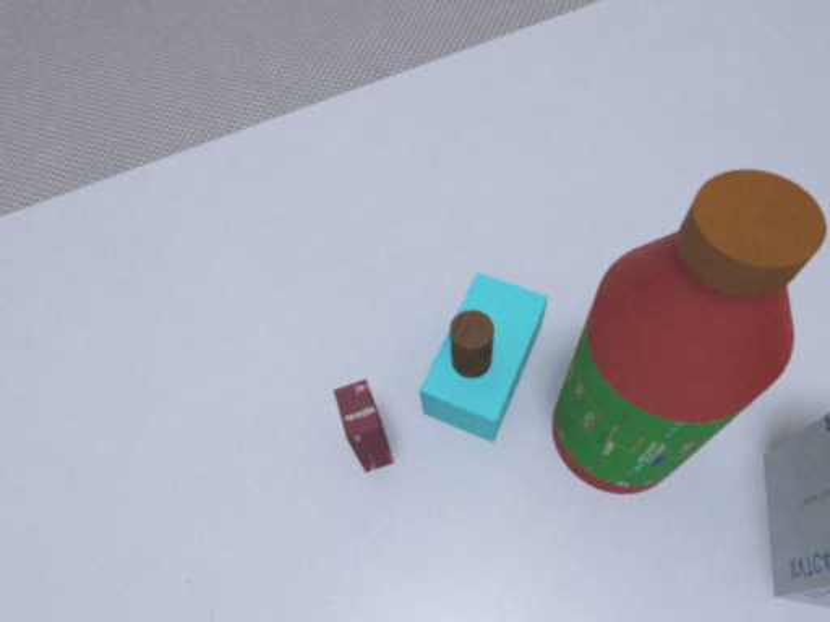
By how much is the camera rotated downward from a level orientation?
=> 60 deg
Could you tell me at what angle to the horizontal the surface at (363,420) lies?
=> 1 deg
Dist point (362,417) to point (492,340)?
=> 62 mm
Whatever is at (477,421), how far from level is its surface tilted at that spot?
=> 89 deg
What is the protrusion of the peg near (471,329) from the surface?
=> 30 mm
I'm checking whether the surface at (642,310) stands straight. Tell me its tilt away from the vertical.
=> 27 deg
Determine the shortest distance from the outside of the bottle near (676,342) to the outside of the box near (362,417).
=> 76 mm
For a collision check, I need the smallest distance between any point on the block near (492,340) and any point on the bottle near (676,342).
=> 21 mm
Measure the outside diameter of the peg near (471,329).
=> 19 mm
